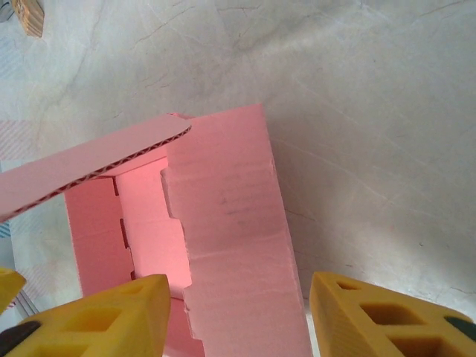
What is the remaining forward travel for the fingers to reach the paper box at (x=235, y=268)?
0.011 m
